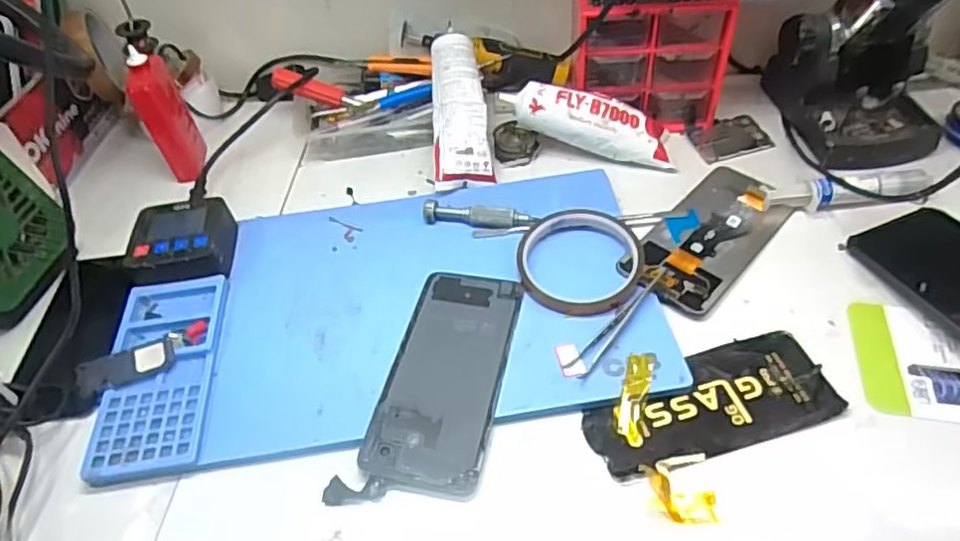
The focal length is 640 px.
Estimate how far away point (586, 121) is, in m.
0.542
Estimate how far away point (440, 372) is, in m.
0.421
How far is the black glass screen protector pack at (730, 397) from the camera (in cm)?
39.9
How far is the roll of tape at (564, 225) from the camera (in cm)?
47.0
